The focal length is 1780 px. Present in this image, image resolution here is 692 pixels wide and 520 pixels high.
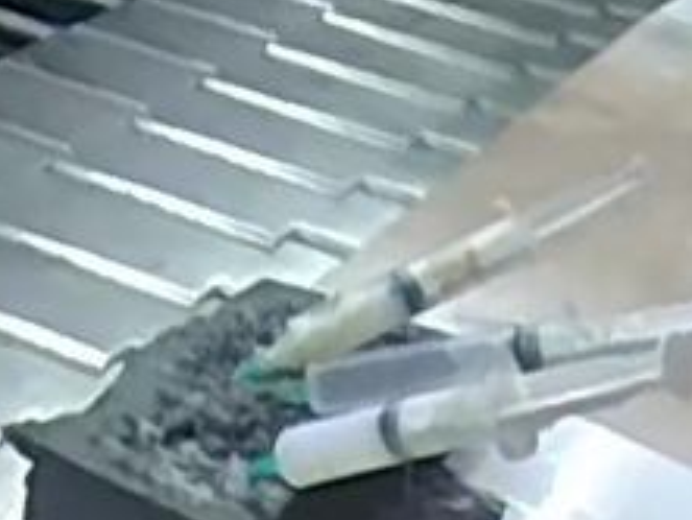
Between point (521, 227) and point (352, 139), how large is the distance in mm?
369

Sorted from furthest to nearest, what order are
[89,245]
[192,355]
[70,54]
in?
[70,54]
[89,245]
[192,355]

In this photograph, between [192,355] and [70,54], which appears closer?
[192,355]

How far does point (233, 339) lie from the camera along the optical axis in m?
0.55

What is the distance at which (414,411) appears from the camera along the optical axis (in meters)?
0.45

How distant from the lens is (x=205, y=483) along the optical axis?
19.83 inches

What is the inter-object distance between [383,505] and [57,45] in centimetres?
51.9

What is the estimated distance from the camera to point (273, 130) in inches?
36.60

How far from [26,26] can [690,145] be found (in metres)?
0.40

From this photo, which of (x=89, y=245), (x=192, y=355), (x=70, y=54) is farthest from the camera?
(x=70, y=54)

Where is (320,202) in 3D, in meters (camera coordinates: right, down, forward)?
(-0.012, -0.028, 0.863)

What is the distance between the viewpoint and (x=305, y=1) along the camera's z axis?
108.8cm

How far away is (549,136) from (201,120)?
0.20 meters

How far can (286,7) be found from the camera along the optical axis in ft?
3.51

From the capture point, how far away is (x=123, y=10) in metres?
1.06

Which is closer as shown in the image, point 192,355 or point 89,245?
point 192,355

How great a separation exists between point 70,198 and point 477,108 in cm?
26.1

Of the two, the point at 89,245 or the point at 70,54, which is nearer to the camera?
the point at 89,245

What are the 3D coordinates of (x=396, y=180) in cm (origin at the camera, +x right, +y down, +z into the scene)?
(2.5, -4.0, 89.5)

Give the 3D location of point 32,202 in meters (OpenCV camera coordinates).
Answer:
(-0.143, -0.026, 0.821)

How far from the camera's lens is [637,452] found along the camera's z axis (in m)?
0.58

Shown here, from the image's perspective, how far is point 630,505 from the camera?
22.06 inches

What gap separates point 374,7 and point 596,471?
57.7cm
